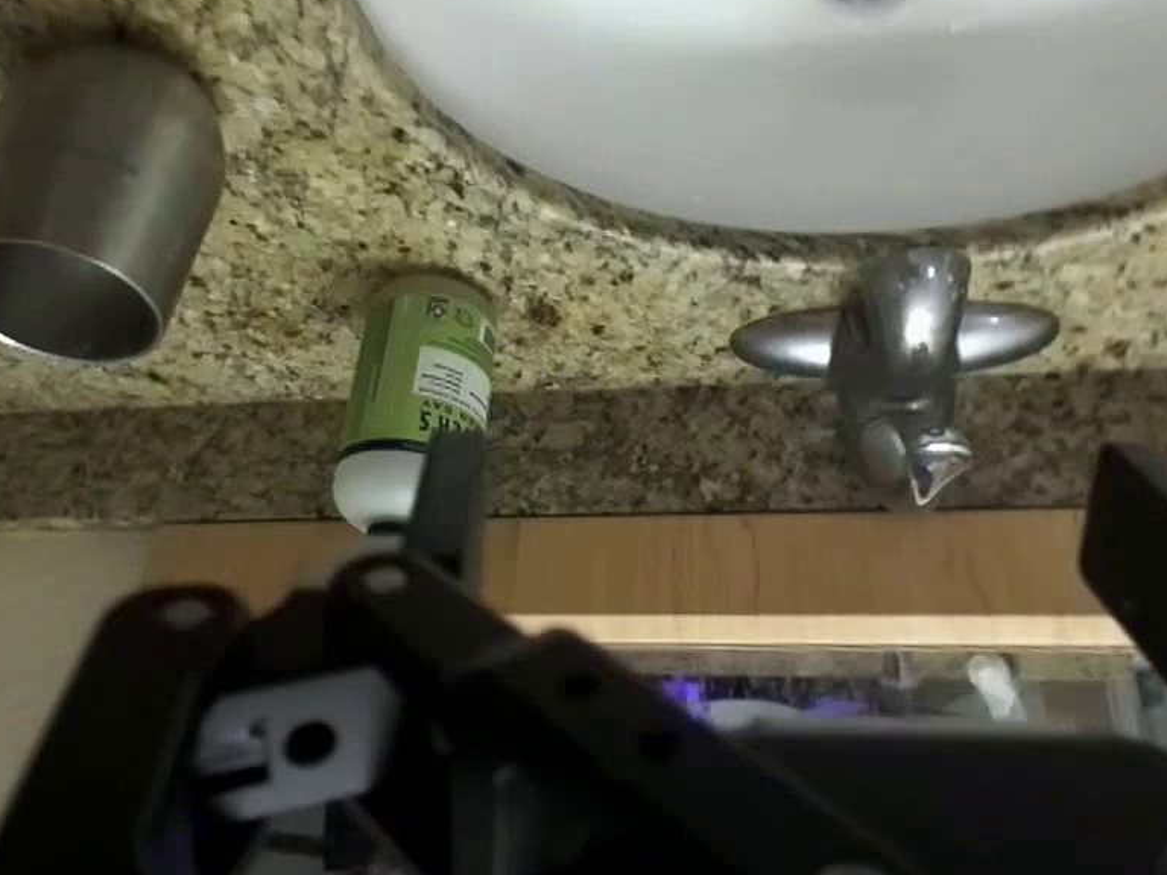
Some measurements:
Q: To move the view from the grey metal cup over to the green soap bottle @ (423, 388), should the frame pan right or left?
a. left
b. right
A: b
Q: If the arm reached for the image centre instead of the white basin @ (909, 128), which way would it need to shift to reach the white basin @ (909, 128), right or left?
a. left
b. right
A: b
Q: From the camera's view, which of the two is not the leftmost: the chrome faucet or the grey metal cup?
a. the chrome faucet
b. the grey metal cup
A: a
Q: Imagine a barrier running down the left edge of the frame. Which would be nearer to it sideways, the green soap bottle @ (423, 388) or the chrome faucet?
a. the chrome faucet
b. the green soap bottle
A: b
